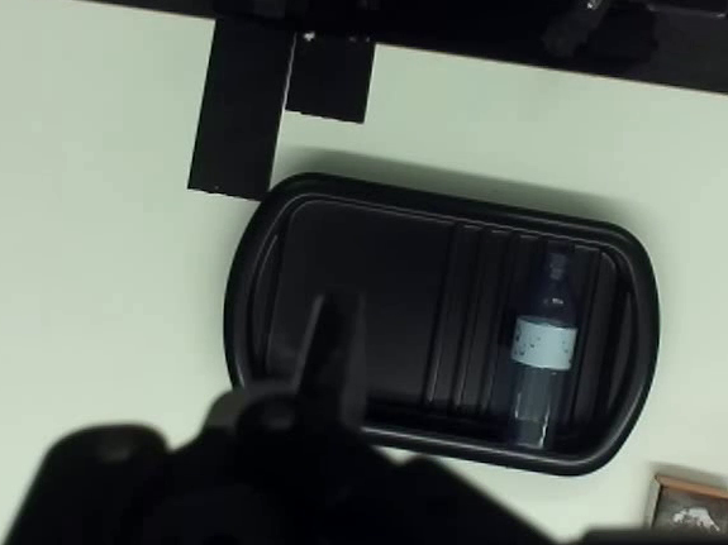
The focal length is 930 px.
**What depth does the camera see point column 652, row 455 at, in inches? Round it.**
23 in or so.

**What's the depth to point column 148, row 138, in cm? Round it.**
59 cm, roughly.

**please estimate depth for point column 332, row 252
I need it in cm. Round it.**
Somewhere near 58 cm.

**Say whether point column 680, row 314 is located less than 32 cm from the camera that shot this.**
Nope.

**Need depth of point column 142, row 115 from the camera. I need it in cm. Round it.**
Somewhere near 59 cm.

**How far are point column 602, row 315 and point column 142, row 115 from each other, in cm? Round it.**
Just about 31 cm.

